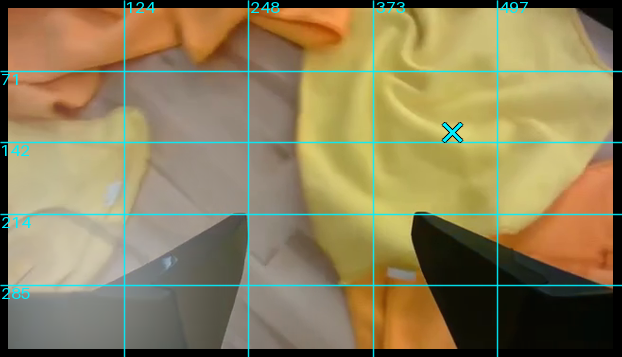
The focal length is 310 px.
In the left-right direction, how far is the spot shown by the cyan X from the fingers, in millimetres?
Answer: right 114 mm
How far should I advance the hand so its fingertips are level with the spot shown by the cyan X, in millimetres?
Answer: 170 mm
